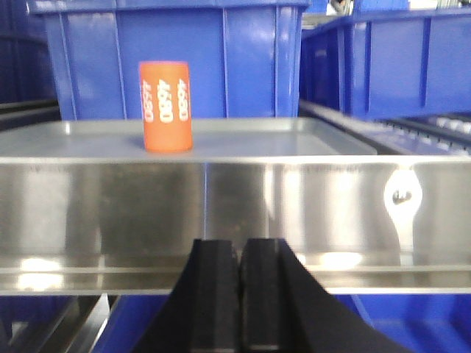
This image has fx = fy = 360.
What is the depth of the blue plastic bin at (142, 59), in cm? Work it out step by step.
Real size ≈ 32.2 cm
Endpoints: (52, 59), (298, 59)
Size in pixels = 298 − 52 = 246 px
Depth = focal length × real size / size in pixels = 360 × 32.2 / 246 = 47.1 cm
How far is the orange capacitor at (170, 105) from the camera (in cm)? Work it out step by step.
Real size ≈ 4.4 cm
Endpoints: (142, 107), (190, 105)
Size in pixels = √((190 − 142)² + (107 − 105)²) = 48 px
Depth = focal length × real size / size in pixels = 360 × 4.4 / 48 = 33.0 cm
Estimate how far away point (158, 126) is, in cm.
33.5
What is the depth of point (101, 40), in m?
0.471
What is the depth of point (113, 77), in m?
0.484
